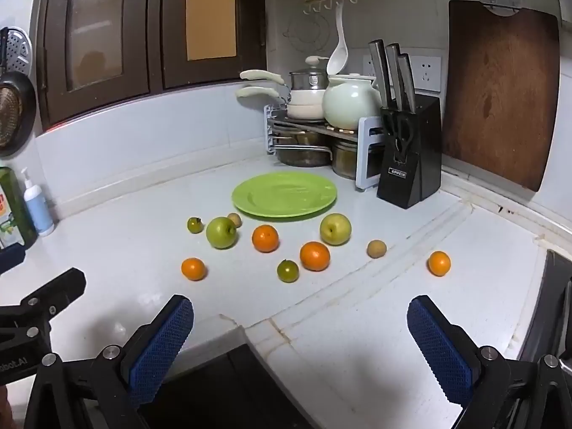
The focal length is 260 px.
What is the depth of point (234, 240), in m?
0.41
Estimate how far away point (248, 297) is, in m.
0.32
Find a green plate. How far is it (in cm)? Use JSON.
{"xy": [276, 194], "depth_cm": 57.1}
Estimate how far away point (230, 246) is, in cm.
41.2
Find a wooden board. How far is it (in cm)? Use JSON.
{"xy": [509, 106], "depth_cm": 37.0}
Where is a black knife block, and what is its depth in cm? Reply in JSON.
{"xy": [410, 178], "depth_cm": 48.2}
